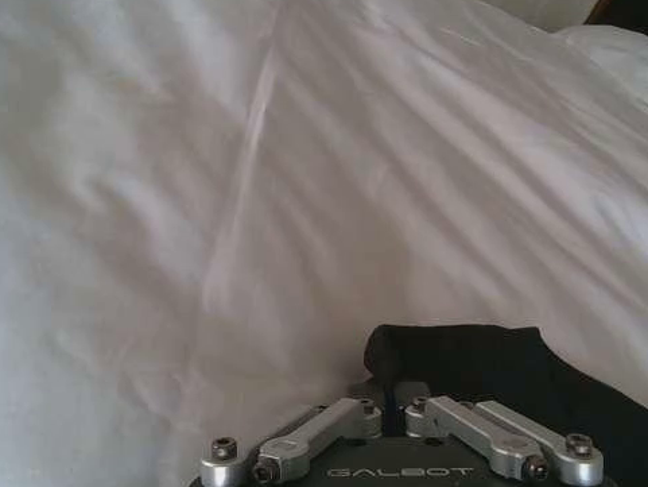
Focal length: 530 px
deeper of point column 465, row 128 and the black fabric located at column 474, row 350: Point column 465, row 128
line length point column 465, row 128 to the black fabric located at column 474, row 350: 10.7 inches
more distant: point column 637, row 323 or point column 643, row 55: Point column 643, row 55
